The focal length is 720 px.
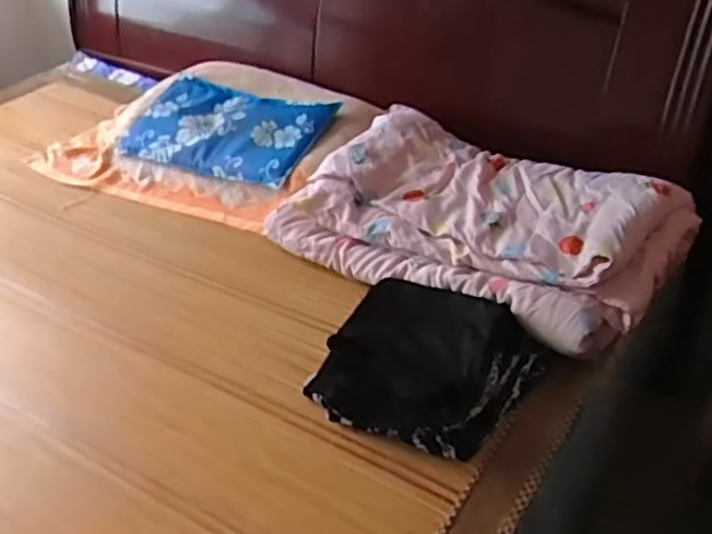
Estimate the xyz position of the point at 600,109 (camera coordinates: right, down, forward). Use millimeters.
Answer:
(411, -265, 1195)

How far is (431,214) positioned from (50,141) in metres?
0.891

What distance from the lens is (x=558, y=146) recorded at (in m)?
1.445

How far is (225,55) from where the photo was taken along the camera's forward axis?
5.624 ft

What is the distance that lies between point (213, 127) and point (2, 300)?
452 mm

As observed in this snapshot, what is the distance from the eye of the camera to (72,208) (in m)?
1.335

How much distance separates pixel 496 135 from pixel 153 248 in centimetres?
88.3

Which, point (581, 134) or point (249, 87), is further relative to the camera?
point (249, 87)

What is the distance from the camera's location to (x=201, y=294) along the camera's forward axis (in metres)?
1.113

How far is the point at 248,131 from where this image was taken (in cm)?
128.4

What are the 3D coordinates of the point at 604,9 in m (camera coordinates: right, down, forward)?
(0.385, -0.400, 1.099)

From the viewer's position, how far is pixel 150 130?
137.3 cm

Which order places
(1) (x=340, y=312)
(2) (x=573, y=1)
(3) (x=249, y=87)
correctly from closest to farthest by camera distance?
(1) (x=340, y=312)
(2) (x=573, y=1)
(3) (x=249, y=87)

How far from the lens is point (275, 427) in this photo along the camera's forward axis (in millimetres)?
844

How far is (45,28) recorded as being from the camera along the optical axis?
6.933 ft

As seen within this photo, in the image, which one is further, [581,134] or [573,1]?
[581,134]

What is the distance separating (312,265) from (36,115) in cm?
88.9

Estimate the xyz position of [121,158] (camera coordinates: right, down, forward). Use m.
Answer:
(-0.437, -0.202, 1.381)

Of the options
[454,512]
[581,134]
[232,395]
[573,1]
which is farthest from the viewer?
[581,134]

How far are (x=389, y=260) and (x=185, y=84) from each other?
688 millimetres

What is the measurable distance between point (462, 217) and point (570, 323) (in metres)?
0.237

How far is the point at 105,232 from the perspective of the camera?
4.195 feet
